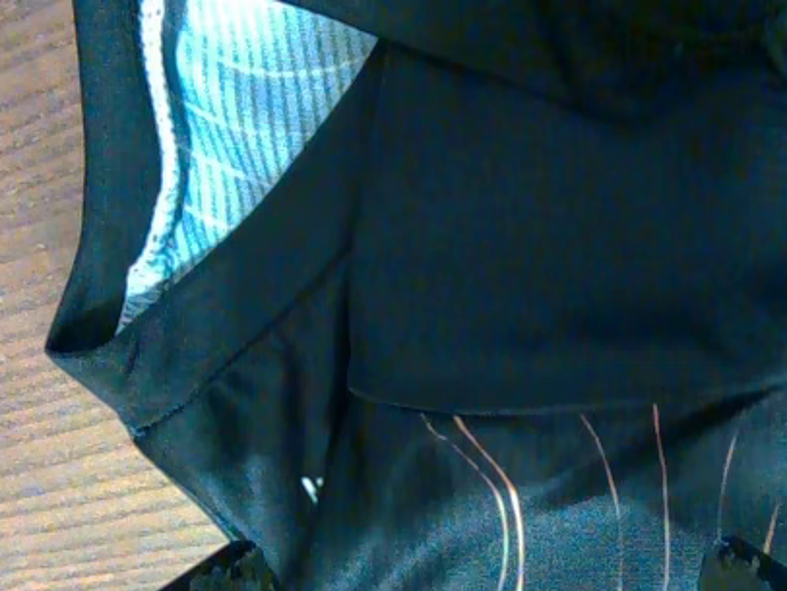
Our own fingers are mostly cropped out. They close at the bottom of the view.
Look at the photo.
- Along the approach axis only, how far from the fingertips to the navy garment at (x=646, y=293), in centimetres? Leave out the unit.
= 2.2
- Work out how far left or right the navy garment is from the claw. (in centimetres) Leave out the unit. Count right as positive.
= 2.6
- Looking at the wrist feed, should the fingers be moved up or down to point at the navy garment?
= up
